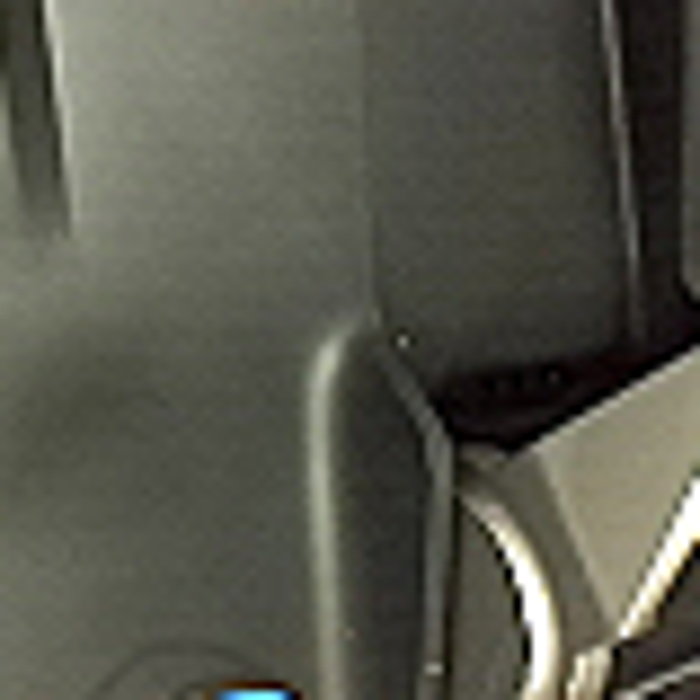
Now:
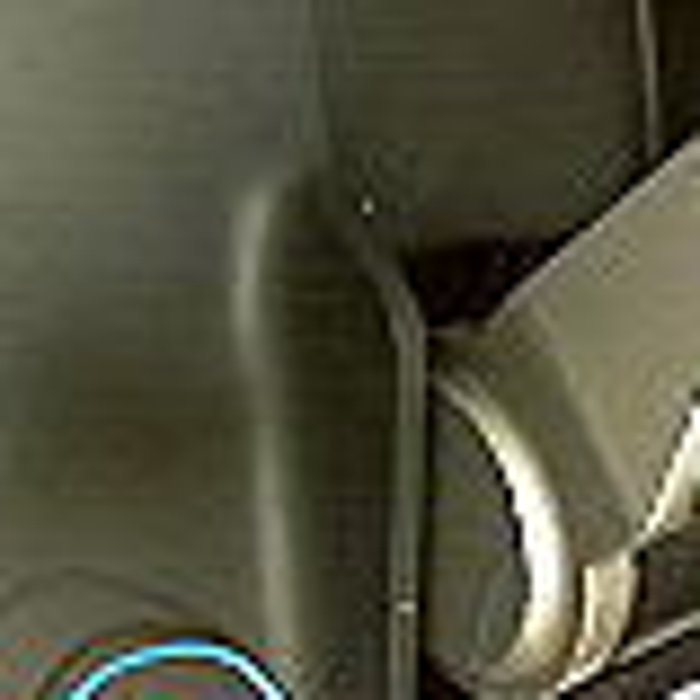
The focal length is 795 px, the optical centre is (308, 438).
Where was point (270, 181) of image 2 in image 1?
[333, 344]
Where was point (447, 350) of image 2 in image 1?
[472, 472]
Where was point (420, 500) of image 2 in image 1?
[445, 585]
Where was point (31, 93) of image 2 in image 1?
[168, 285]
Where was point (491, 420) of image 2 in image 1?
[501, 528]
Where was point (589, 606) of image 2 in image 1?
[573, 672]
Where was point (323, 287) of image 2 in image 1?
[374, 422]
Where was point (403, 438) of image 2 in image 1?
[433, 538]
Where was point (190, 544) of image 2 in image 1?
[265, 615]
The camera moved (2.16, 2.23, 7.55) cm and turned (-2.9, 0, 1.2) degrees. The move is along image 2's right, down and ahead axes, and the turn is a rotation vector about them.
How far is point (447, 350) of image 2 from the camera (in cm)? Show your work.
Match in image 1: (472, 472)
Lens distortion: small
With the camera's turn undone = (472, 472) rotated by (2.9, 0, -1.2) degrees = (472, 428)
Shift in y = 428 − 350 = 78 px
Pixels from centre = 428 − 438 = -10 px
Depth = (focal length × move down − pixels from centre × move ahead) / shift = (795 × 2.23 − (-10) × 7.55) / 78 = (1772.85 − (-75.5)) / 78 = 1848.35 / 78 = 23.7 cm
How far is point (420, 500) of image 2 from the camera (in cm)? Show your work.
Match in image 1: (445, 585)
Lens distortion: small
With the camera's turn undone = (445, 585) rotated by (2.9, 0, -1.2) degrees = (447, 541)
Shift in y = 541 − 500 = 41 px
Pixels from centre = 541 − 438 = 103 px
Depth = (focal length × move down − pixels from centre × move ahead) / shift = (795 × 2.23 − 103 × 7.55) / 41 = (1772.85 − 777.65) / 41 = 995.2 / 41 = 24.3 cm
